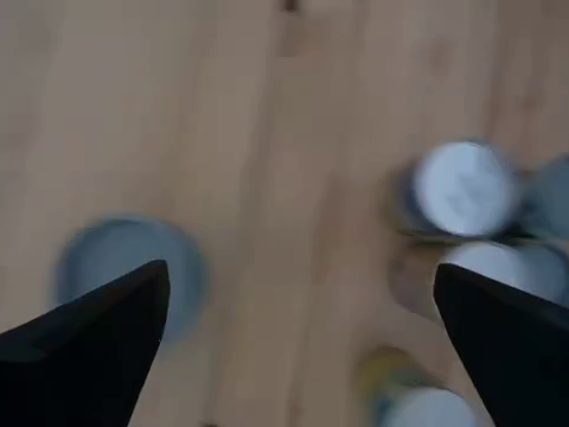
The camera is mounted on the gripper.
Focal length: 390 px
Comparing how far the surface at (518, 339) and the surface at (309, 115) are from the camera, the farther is the surface at (309, 115).
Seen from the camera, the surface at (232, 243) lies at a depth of thirty-four centimetres.
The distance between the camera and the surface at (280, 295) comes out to thirty-four centimetres.
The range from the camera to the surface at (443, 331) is thirty-five centimetres.
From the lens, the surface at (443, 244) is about twenty-eight centimetres away.
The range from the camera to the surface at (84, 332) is six centimetres.
